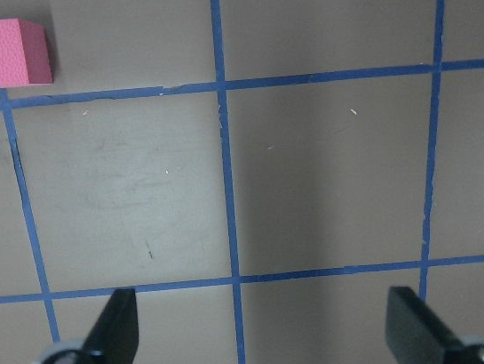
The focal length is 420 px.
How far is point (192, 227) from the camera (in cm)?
50.3
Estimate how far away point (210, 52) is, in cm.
44.9
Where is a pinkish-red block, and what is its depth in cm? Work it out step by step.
Position in the image: (3, 51)
Edge pixels: (0, 19), (6, 87)
Apparent size = sqrt((6 - 0)^2 + (87 - 19)^2) = 68 px
Actual size ≈ 6.0 cm
Depth = focal length * actual size / apparent size = 420 * 6.0 / 68 = 37.1 cm
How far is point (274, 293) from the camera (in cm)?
53.1
